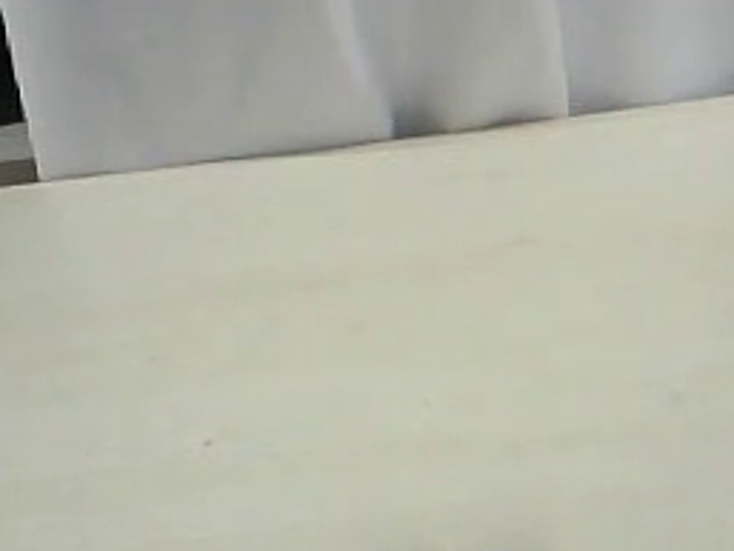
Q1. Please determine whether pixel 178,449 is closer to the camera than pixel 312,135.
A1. yes

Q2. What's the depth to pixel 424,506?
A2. Pixel 424,506 sits about 43.7 cm away.

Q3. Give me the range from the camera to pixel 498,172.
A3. About 63.8 cm.

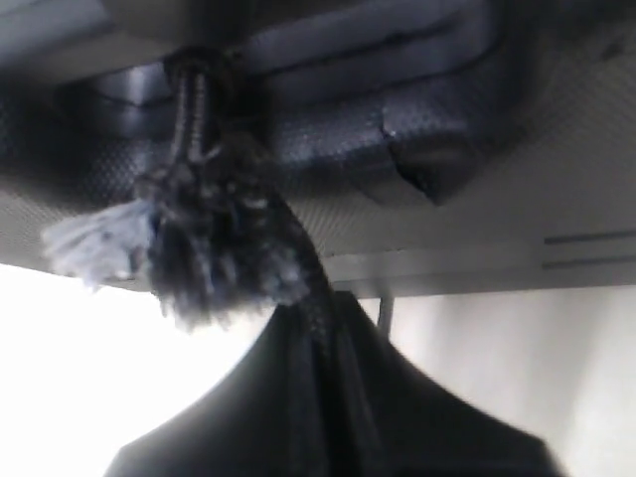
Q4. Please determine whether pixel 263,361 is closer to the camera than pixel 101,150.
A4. yes

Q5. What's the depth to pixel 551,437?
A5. Pixel 551,437 sits about 21.6 cm away.

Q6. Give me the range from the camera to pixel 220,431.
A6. About 6.0 cm.

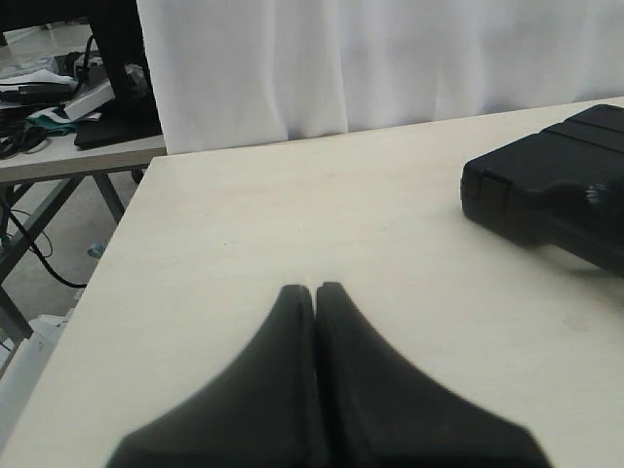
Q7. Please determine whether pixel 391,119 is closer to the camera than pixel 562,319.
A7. no

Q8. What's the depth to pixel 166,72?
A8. Pixel 166,72 sits about 62.0 cm away.

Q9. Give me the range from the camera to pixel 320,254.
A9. About 45.1 cm.

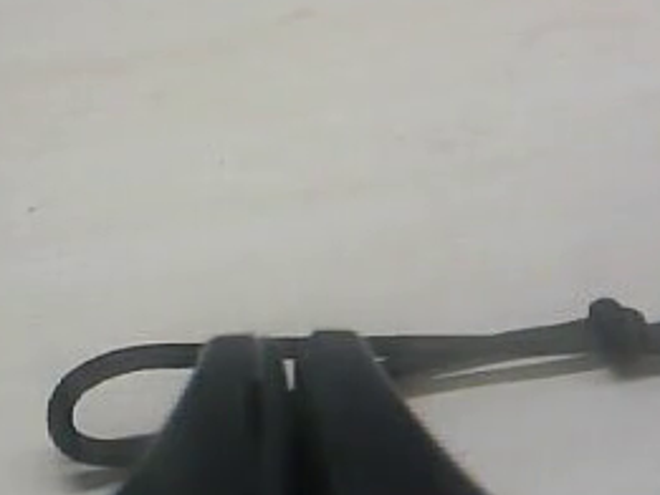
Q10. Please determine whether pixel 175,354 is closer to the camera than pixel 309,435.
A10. no

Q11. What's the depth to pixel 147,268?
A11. Pixel 147,268 sits about 43.8 cm away.

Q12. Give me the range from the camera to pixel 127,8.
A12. About 59.9 cm.

